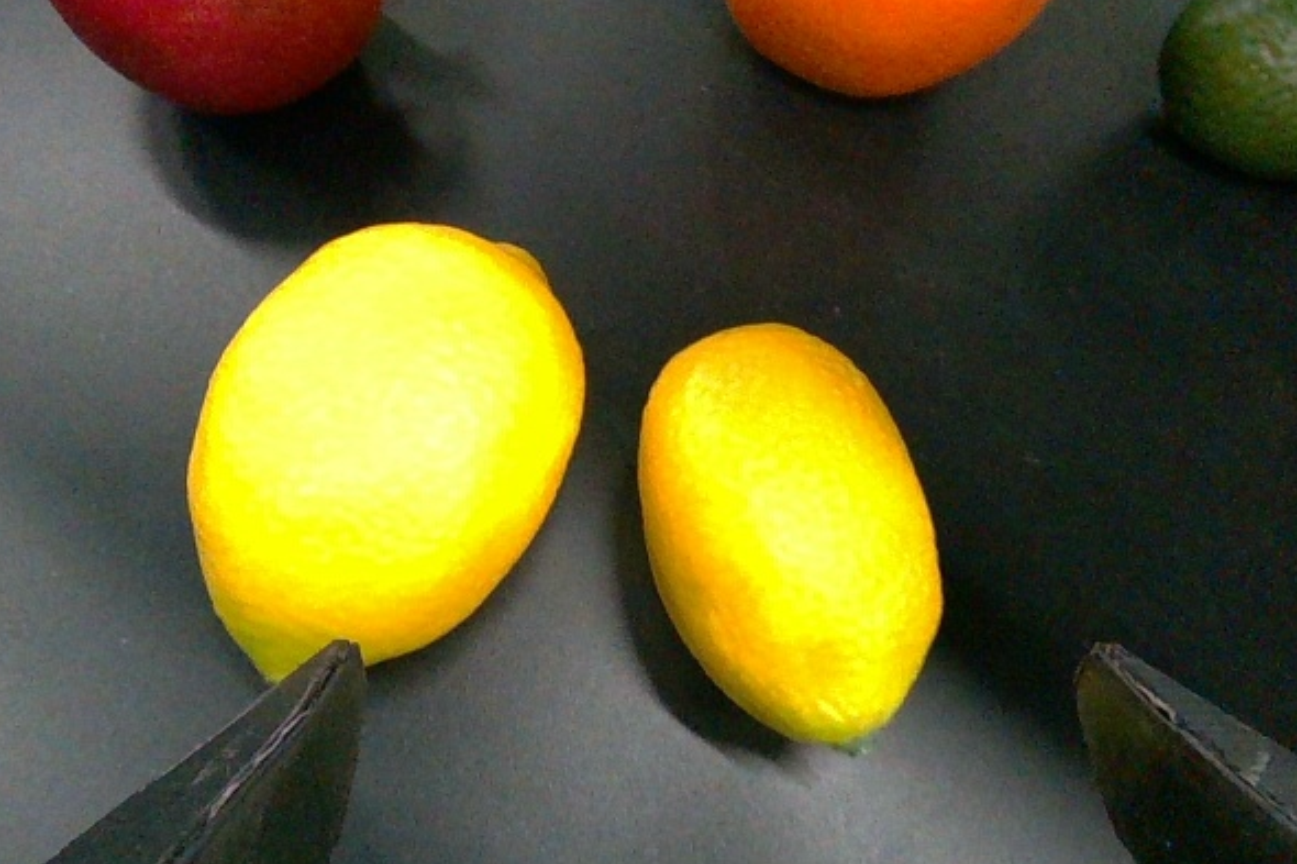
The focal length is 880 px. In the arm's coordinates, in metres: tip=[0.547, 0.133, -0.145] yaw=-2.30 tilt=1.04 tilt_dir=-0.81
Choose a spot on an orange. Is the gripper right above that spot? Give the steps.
Orange: at (869, 18)
Where the gripper would land: (623, 792)
Error right in the picture ≈ 0.049 m
Error up in the picture ≈ 0.170 m
Picture right, in the arm's axes = (cos(yaw), sin(yaw)) = (cos(-2.30), sin(-2.30)) = (-0.666, -0.746)
Picture up, in the arm's axes = (-sin(yaw), cos(yaw)) = (0.746, -0.666)
Move = error right * picture right + error up * picture up = 0.049 * (-0.666, -0.746) + 0.170 * (0.746, -0.666) = (0.094, -0.150) m
Goal = tip + move = (0.547, 0.133) + (0.094, -0.150) = (0.641, -0.017) m
Length of the move = sqrt(0.094^2 + (-0.150)^2) = 0.177 m
Lined up (within 0.02 m)? 0.177 >= 0.02, so no
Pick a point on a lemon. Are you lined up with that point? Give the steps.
Lemon: at (385, 436)
Where the gripper would land: (623, 792)
Error right in the picture ≈ -0.045 m
Error up in the picture ≈ 0.043 m
Picture right, in the arm's axes = (cos(yaw), sin(yaw)) = (cos(-2.30), sin(-2.30)) = (-0.666, -0.746)
Picture up, in the arm's axes = (-sin(yaw), cos(yaw)) = (0.746, -0.666)
Move = error right * picture right + error up * picture up = -0.045 * (-0.666, -0.746) + 0.043 * (0.746, -0.666) = (0.062, 0.005) m
Goal = tip + move = (0.547, 0.133) + (0.062, 0.005) = (0.609, 0.138) m
Length of the move = sqrt(0.062^2 + 0.005^2) = 0.062 m
Lined up (within 0.02 m)? 0.062 >= 0.02, so no
